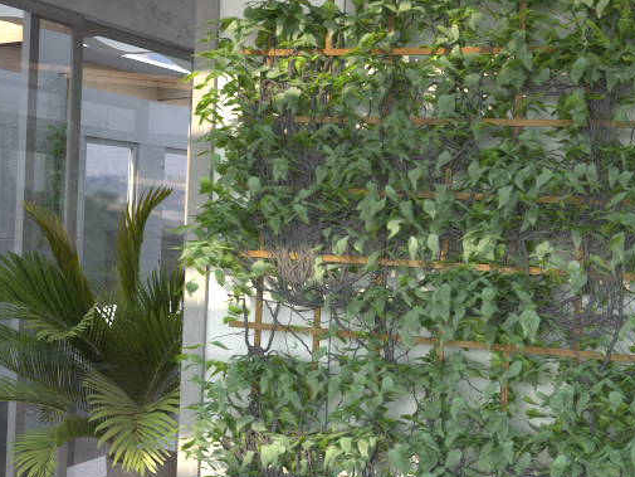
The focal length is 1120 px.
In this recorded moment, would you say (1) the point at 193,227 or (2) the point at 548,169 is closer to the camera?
(2) the point at 548,169

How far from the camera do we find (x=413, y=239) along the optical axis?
10.5ft

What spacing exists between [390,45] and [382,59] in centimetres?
5

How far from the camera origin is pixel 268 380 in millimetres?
3475

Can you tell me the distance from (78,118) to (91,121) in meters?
0.05

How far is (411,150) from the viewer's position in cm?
327

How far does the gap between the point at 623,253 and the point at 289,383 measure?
3.49ft

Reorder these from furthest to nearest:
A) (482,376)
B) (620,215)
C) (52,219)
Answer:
(52,219)
(482,376)
(620,215)

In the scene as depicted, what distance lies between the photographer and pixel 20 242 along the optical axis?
4.06 m

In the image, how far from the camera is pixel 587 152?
3.08m

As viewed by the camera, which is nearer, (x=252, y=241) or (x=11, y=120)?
(x=252, y=241)

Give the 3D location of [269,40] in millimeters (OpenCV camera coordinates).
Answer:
(-148, -617, 3496)

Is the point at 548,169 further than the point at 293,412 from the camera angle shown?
No

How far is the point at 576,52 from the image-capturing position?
306cm

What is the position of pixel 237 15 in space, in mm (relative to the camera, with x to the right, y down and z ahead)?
(-264, -733, 3690)

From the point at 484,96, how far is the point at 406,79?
0.24m

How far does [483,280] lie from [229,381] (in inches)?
33.5

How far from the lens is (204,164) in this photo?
3.72 m

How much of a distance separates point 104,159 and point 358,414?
4.26 feet

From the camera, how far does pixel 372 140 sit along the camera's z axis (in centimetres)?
334

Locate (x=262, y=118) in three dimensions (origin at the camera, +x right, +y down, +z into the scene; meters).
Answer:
(-0.17, -0.37, 3.50)

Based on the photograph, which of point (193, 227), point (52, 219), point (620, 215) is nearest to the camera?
point (620, 215)

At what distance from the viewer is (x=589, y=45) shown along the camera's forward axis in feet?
10.2
